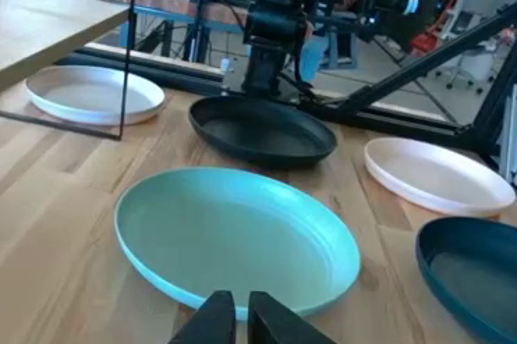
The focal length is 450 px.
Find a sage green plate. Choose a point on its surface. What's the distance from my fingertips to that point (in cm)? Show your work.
Where the fingertips would meet: pixel (245, 312), depth ≈ 11.0 cm
Sage green plate: pixel (234, 237), depth ≈ 39.2 cm
Ahead = object depth − fingertip depth = 39.2 − 11.0 = 28.2 cm
Right of the fingertips ≈ 1.7 cm
Down from the fingertips ≈ -1.6 cm
Total distance = √(ahead² + right² + down²) = √(28.2² + 1.7² + (-1.6)²) = 28.3 cm
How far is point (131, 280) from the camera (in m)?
0.337
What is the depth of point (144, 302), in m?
0.319
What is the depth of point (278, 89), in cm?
71.0
